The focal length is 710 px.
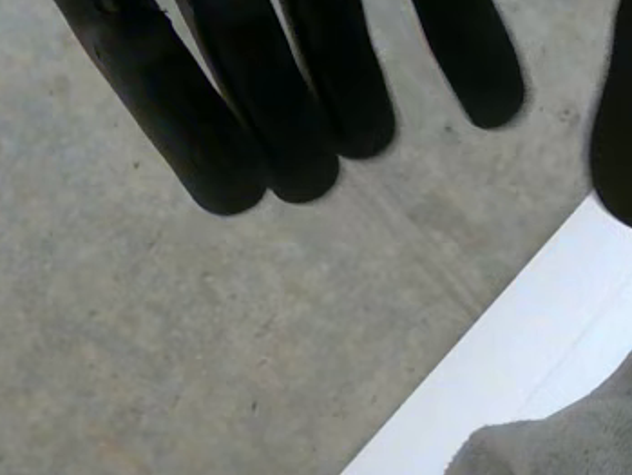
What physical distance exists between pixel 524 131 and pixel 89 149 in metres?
0.41

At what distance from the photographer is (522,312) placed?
619 mm

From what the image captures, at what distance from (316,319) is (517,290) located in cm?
19.4

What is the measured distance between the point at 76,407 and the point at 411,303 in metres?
0.30

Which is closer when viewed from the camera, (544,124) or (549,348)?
(549,348)

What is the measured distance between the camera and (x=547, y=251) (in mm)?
682

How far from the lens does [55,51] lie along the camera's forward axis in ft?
1.98

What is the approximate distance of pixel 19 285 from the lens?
0.60m

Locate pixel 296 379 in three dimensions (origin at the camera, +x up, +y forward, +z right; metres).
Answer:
(-0.127, 0.646, -0.016)

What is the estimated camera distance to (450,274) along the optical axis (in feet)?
2.23

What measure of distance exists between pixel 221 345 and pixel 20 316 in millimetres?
160

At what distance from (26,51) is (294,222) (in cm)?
25.8

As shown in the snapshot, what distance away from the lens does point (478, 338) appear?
2.133 ft

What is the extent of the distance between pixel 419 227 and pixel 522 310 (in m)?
0.12

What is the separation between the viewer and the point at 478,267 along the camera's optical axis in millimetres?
686

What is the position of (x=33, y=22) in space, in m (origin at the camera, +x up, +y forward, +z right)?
(0.174, 0.600, -0.227)

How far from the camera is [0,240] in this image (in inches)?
23.42

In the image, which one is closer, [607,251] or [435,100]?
[607,251]

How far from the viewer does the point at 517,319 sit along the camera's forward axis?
0.62 metres

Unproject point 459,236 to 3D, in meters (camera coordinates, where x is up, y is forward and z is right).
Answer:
(0.001, 0.683, 0.140)
